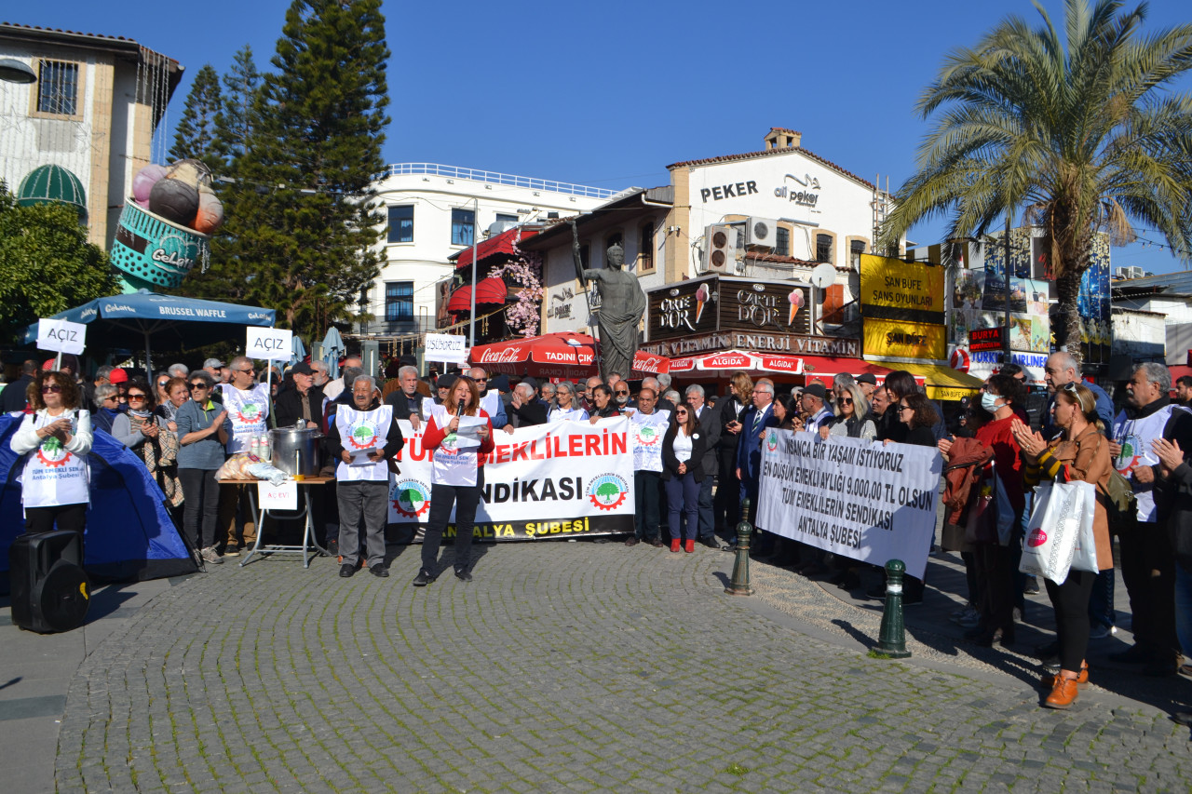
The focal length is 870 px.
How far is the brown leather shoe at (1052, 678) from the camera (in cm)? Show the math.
Opposite edges: (1041, 683), (1089, 670)
Actual size parallel to the image plane: about 29.6 cm
Apparent size = sqrt((1089 - 1041)^2 + (683 - 670)^2) = 50 px
Depth = focal length * actual size / apparent size = 870 * 29.6 / 50 = 515.0 cm
